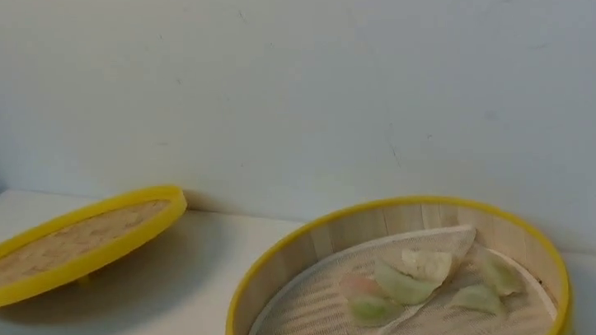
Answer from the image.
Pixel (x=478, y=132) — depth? 0.644m
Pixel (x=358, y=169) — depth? 0.729m
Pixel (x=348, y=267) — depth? 0.680m
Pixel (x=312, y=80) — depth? 0.696m
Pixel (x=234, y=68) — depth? 0.731m
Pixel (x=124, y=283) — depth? 0.815m
